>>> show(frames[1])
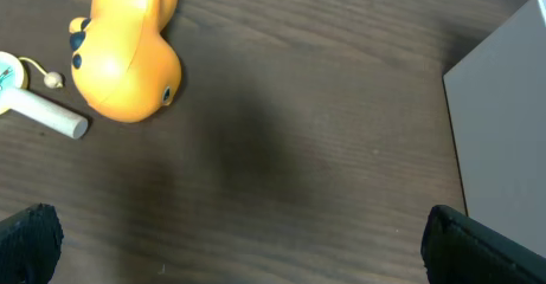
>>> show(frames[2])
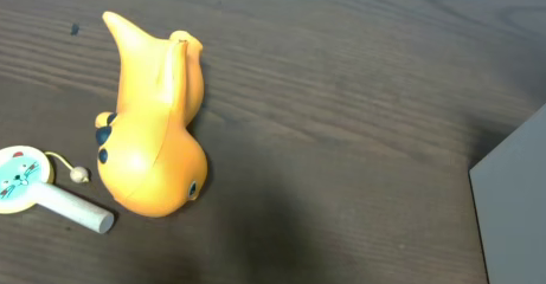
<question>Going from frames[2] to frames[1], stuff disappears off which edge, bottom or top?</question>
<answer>top</answer>
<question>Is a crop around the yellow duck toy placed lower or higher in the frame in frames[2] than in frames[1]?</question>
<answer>lower</answer>
